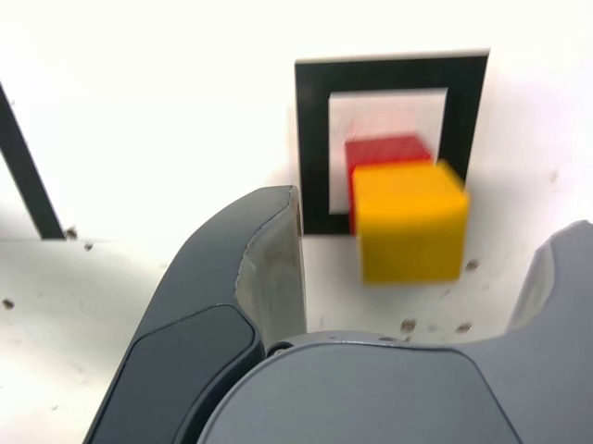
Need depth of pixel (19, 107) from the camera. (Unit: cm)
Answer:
around 21.3 cm
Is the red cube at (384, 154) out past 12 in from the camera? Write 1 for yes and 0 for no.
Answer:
0
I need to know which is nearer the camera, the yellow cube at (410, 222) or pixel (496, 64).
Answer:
the yellow cube at (410, 222)
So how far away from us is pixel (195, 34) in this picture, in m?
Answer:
around 0.186 m
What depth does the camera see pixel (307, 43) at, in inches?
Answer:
around 7.2 in
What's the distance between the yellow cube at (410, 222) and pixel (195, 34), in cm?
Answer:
around 14.6 cm
